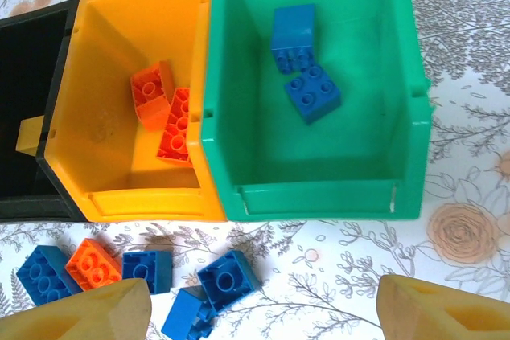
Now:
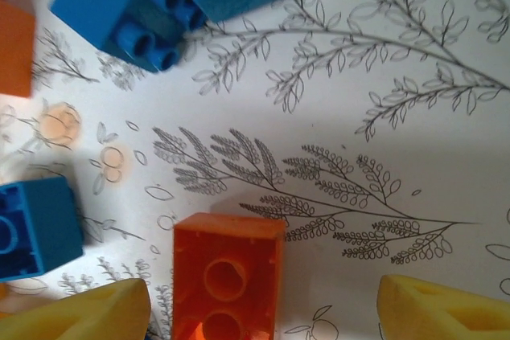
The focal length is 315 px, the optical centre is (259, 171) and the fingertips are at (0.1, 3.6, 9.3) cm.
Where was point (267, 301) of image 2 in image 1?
out of view
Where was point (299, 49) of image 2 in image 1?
[267, 314]
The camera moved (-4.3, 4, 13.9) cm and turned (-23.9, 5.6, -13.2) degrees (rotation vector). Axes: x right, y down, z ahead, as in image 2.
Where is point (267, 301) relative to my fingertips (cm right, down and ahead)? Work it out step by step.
Match in image 1: out of view, so can't triangulate
Estimated depth: about 9.7 cm
Right of the camera = (x - centre x) * depth / focal length = (267 - 259) * 9.7 / 315 = 0.2 cm
Down from the camera = (y - centre y) * depth / focal length = (301 - 171) * 9.7 / 315 = 4.0 cm
Offset = (right, down, depth) - fingertips = (0.2, 4.0, 9.7) - (0.1, 3.6, 9.3) = (0.1, 0.4, 0.4) cm
Between the fingers? yes
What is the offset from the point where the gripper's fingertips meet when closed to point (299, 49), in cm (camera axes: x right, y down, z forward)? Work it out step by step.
Match in image 1: (267, 314)
Lens distortion: small
With the camera's turn undone = (267, 314) rotated by (23.9, -5.6, 13.2) degrees = (221, 170)
Shift in y = 170 - 49 = 121 px
Pixels from centre = 170 - 171 = -1 px
Depth = (focal length * move down - pixels from centre * move ahead) / shift = (315 * 4 - (-1) * 13.9) / 121 = (1260 - (-13.9)) / 121 = 1273.9 / 121 = 10.5 cm
Right of the camera = (x - centre x) * depth / focal length = (299 - 259) * 10.5 / 315 = 1.3 cm
Down from the camera = (y - centre y) * depth / focal length = (49 - 171) * 10.5 / 315 = -4.1 cm
Offset = (right, down, depth) - fingertips = (1.3, -4.1, 10.5) - (0.1, 3.6, 9.3) = (1.2, -7.7, 1.2) cm
Between the fingers? no
